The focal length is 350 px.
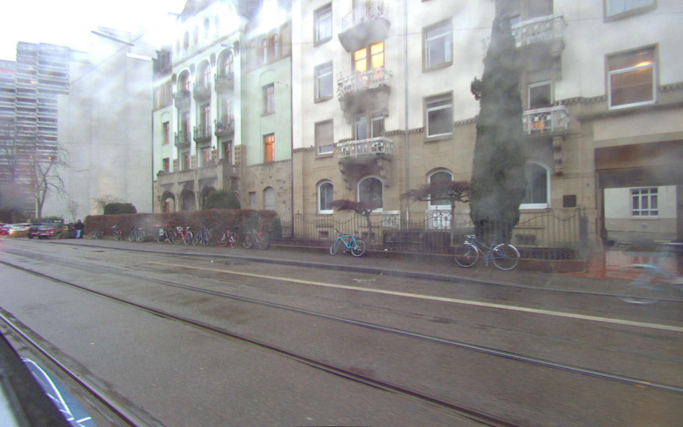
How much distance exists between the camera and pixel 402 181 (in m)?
18.5

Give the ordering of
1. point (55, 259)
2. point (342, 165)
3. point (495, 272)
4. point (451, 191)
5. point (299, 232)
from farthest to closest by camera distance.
1. point (299, 232)
2. point (342, 165)
3. point (55, 259)
4. point (451, 191)
5. point (495, 272)

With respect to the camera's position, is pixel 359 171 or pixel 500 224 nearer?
pixel 500 224

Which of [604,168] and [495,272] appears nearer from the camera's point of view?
[495,272]

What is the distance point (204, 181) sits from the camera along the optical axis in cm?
2617

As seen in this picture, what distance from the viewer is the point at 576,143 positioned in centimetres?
1364

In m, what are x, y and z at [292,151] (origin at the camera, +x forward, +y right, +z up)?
(23.17, -2.82, 3.87)

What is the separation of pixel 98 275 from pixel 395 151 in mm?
13827

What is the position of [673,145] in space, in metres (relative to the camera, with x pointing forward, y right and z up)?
(12.68, 12.04, 2.31)

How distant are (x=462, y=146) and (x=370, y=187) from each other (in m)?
7.77

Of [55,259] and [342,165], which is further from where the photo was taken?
[342,165]

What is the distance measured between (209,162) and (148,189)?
1462 centimetres

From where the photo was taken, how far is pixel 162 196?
1204 inches

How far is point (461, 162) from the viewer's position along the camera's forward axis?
16765mm

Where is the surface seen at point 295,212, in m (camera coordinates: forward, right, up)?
(23.11, -2.66, -0.03)

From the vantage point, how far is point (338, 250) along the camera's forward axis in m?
13.5

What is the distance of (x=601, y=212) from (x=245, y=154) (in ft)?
71.1

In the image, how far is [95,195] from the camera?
49.3 metres

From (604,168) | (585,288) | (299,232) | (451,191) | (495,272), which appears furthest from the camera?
(299,232)

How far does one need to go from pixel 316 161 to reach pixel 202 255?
32.2ft

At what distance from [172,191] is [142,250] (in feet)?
38.0

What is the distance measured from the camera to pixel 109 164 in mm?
45444

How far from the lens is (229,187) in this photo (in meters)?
25.5
